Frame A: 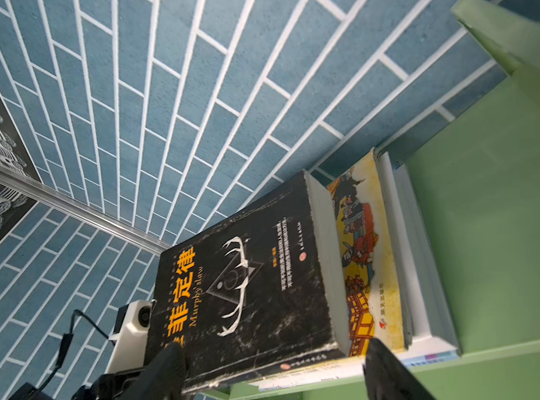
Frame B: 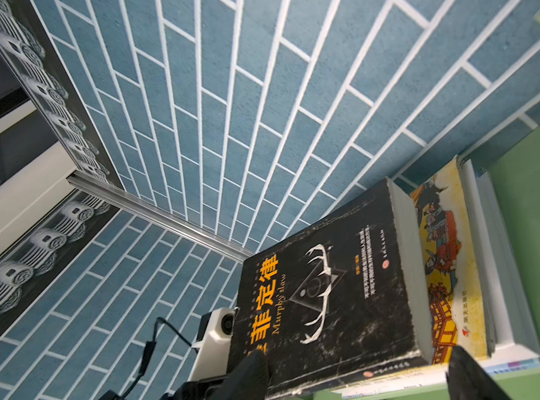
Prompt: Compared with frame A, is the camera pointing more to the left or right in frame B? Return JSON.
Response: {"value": "left"}

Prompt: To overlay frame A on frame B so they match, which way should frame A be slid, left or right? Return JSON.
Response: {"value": "right"}

